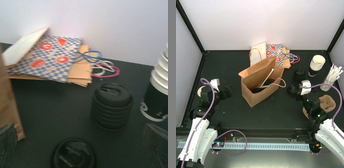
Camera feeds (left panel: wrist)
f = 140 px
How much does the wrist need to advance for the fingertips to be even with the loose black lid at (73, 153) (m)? About 0.095 m.
